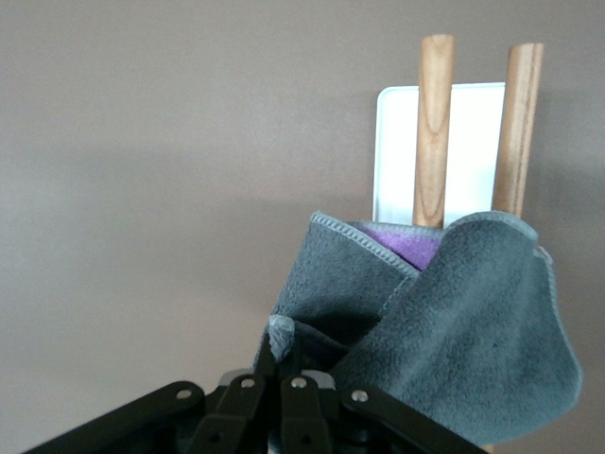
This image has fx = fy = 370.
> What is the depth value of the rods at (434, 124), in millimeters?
165 millimeters.
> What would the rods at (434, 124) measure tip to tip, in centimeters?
8.5 centimeters.
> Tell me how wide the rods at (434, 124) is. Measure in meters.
0.013 meters.
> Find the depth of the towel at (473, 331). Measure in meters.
0.169 meters.
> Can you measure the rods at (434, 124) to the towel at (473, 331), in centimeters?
9.7 centimeters.
